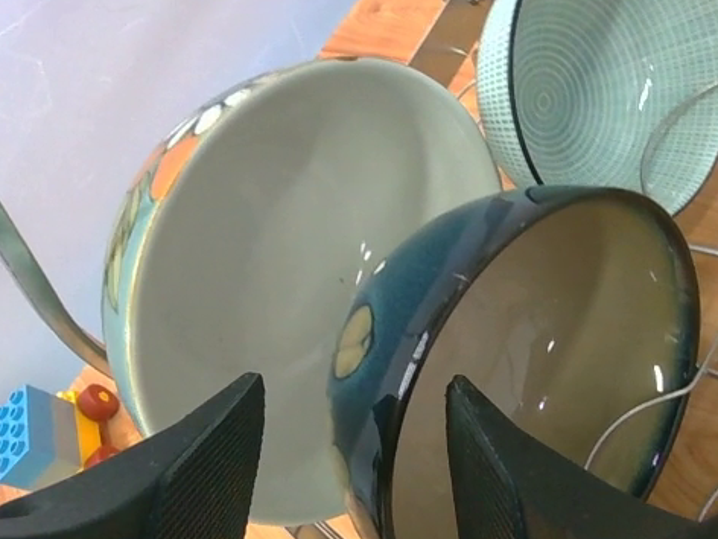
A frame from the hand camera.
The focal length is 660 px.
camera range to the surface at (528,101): 0.26 m
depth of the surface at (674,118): 0.26 m
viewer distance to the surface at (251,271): 0.25 m
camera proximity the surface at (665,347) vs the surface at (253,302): the surface at (665,347)
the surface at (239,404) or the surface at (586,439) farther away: the surface at (586,439)
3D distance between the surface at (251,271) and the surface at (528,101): 0.13 m
